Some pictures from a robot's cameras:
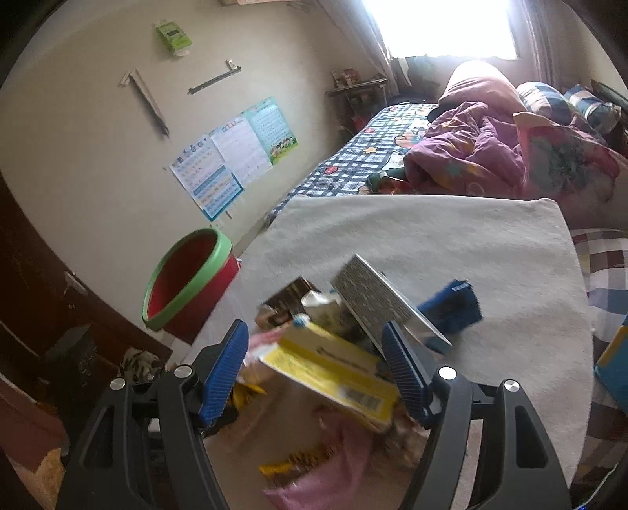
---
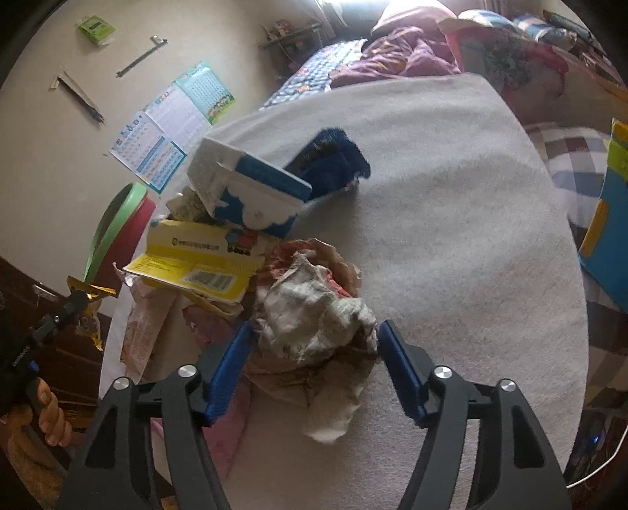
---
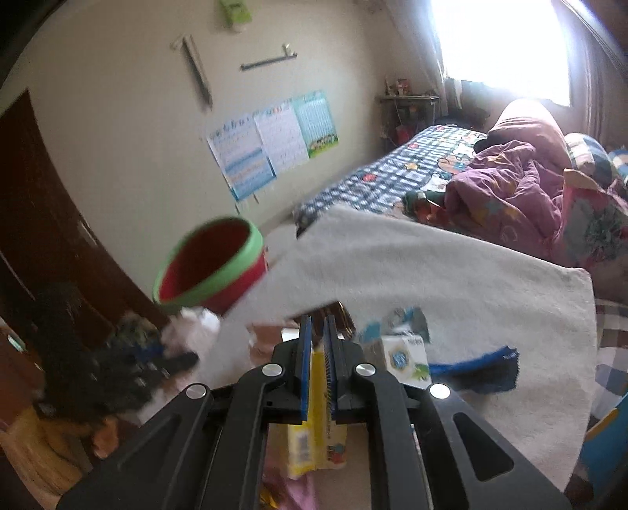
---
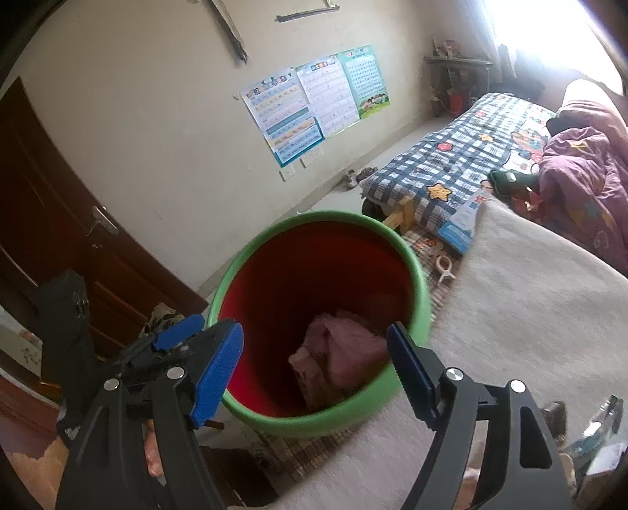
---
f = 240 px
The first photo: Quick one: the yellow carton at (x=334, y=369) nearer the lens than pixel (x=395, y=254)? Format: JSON {"estimate": true}
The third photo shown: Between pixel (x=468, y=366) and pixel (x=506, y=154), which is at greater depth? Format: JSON {"estimate": "pixel (x=506, y=154)"}
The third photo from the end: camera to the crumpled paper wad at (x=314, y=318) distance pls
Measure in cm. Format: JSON {"estimate_cm": 10.4}
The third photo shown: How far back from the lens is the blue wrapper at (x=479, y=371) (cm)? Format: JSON {"estimate_cm": 15.7}
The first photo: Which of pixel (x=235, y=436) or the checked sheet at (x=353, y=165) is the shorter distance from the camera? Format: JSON {"estimate": "pixel (x=235, y=436)"}
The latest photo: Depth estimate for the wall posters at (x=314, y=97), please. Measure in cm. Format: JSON {"estimate_cm": 130.5}
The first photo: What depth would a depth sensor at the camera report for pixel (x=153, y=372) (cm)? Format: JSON {"estimate_cm": 82.8}
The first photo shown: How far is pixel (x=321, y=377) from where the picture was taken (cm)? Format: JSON {"estimate_cm": 18.3}
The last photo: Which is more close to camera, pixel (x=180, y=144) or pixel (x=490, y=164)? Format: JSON {"estimate": "pixel (x=490, y=164)"}
